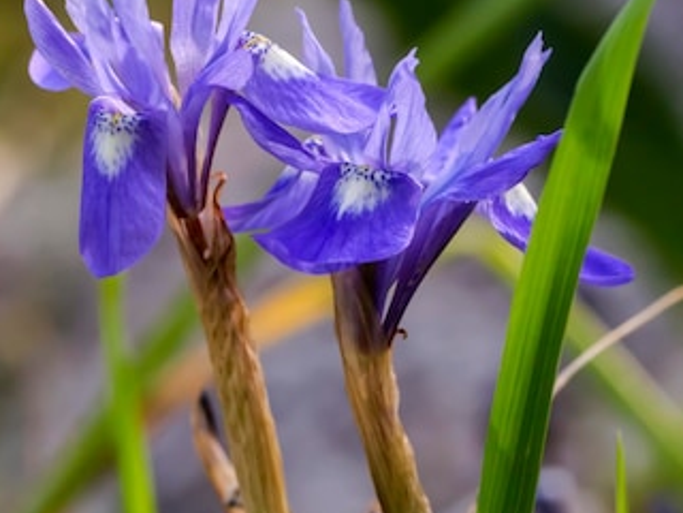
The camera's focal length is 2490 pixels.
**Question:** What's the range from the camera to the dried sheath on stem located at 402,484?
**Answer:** approximately 0.238 meters

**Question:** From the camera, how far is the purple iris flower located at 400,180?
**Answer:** approximately 0.241 meters

